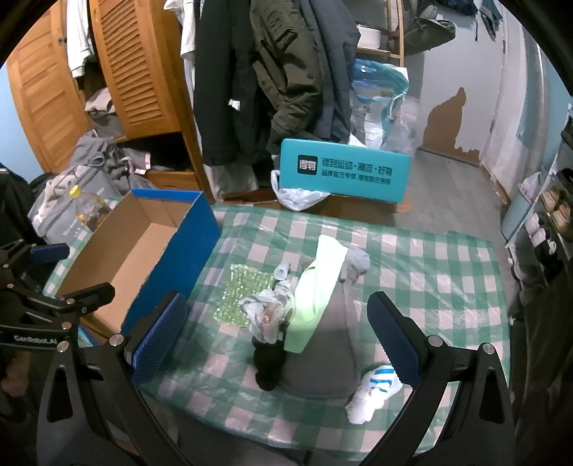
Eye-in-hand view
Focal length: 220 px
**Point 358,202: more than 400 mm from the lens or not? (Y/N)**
Y

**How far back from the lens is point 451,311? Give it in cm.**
28.1 cm

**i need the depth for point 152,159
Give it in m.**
1.013 m

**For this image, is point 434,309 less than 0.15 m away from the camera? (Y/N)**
N

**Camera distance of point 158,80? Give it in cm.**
57.6 cm

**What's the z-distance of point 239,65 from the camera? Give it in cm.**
48.8 cm

